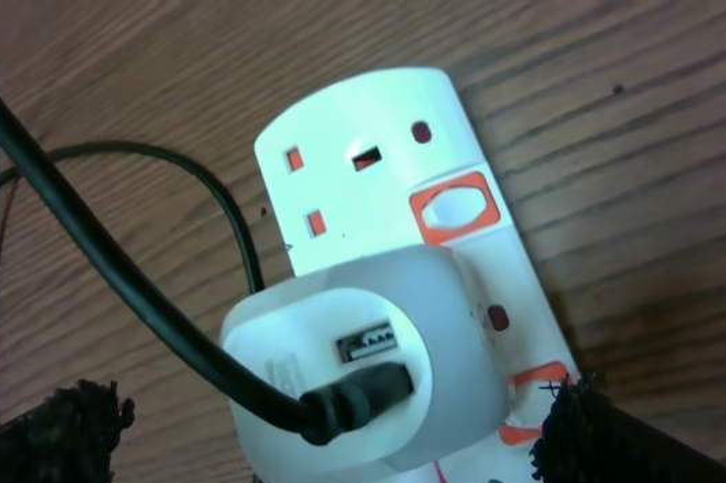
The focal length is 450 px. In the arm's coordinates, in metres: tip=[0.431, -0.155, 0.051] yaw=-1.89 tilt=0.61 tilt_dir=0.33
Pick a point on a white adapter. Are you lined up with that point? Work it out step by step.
White adapter: at (436, 329)
Spot straight below the gripper: (405, 355)
Error right in the picture ≈ 0.021 m
Error up in the picture ≈ 0.019 m
Picture right, in the arm's axes = (cos(yaw), sin(yaw)) = (cos(-1.89), sin(-1.89)) = (-0.314, -0.949)
Picture up, in the arm's axes = (-sin(yaw), cos(yaw)) = (0.949, -0.314)
Move = error right × picture right + error up × picture up = 0.021 × (-0.314, -0.949) + 0.019 × (0.949, -0.314) = (0.011, -0.026) m
Goal = tip + move = (0.431, -0.155) + (0.011, -0.026) = (0.442, -0.181) m
Length of the move = √(0.011² + (-0.026)²) = 0.028 m
Lined up (within 0.02 m)? 0.028 ≥ 0.02, so no
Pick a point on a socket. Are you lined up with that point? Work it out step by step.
Socket: at (369, 151)
Spot straight below the gripper: (405, 355)
Error right in the picture ≈ -0.004 m
Error up in the picture ≈ 0.064 m
Picture right, in the arm's axes = (cos(yaw), sin(yaw)) = (cos(-1.89), sin(-1.89)) = (-0.314, -0.949)
Picture up, in the arm's axes = (-sin(yaw), cos(yaw)) = (0.949, -0.314)
Move = error right × picture right + error up × picture up = -0.004 × (-0.314, -0.949) + 0.064 × (0.949, -0.314) = (0.062, -0.016) m
Goal = tip + move = (0.431, -0.155) + (0.062, -0.016) = (0.493, -0.171) m
Length of the move = √(0.062² + (-0.016)²) = 0.064 m
Lined up (within 0.02 m)? 0.064 ≥ 0.02, so no
